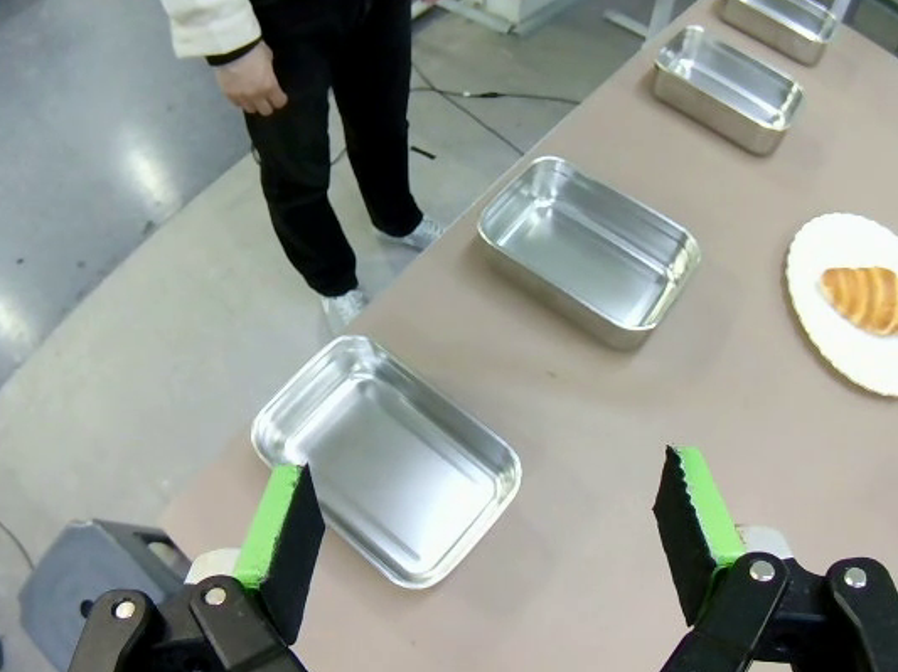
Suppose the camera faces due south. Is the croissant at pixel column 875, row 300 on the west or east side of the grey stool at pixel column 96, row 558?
west
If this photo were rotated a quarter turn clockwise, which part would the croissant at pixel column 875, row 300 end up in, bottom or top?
bottom
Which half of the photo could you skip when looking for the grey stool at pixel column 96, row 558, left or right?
right
